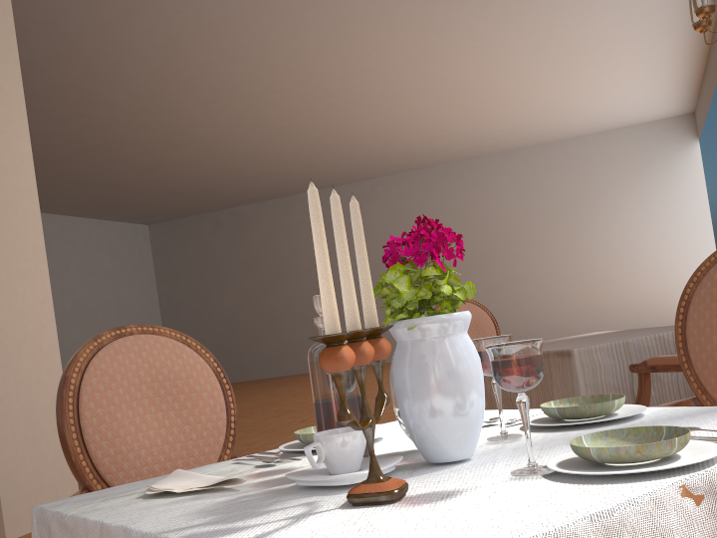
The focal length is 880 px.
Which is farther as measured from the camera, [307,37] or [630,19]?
[630,19]

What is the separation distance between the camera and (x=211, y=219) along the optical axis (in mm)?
20544

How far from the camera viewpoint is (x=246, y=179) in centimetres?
1718

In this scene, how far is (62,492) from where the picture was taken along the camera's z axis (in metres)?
5.04

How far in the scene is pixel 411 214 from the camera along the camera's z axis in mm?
19025

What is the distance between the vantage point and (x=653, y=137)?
1753 cm

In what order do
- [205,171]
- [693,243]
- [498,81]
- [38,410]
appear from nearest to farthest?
1. [38,410]
2. [498,81]
3. [205,171]
4. [693,243]

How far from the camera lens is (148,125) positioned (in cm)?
1208

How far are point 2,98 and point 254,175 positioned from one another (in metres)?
11.8

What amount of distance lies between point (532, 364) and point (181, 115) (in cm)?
1144

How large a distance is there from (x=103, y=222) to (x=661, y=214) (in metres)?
11.7

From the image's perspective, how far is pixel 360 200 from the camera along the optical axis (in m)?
19.4

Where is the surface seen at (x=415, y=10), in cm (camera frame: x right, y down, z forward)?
(59, -266, 926)

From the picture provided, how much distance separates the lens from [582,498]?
77cm

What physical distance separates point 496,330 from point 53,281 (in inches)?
575

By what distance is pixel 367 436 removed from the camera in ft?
2.93

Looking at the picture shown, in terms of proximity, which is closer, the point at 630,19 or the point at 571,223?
the point at 630,19

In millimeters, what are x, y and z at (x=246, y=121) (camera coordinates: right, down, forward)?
(-1604, -2110, 12687)

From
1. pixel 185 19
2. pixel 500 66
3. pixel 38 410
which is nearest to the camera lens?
pixel 38 410

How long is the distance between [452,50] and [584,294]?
842 centimetres

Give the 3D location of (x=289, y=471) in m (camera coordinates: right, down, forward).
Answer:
(-0.09, 0.27, 1.16)

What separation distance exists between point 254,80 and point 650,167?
9.70 m

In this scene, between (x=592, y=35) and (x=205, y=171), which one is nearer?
(x=592, y=35)
